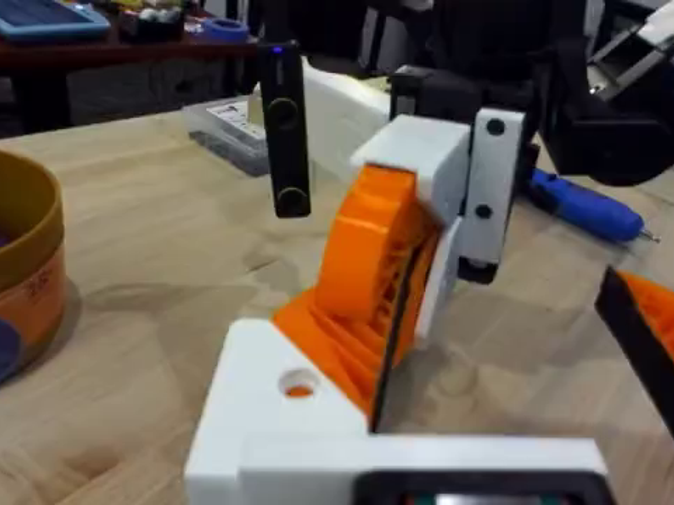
farther from viewpoint the surface at (205, 248) vs the surface at (90, 470) - The surface at (205, 248).
which farther the surface at (96, 338) or the surface at (104, 206) - The surface at (104, 206).
the surface at (468, 399) depth (from camera) - 35.4 cm.
3D dist the surface at (90, 470) to the surface at (236, 159) - 36.6 cm.
the surface at (236, 159) camera depth - 57.1 cm.
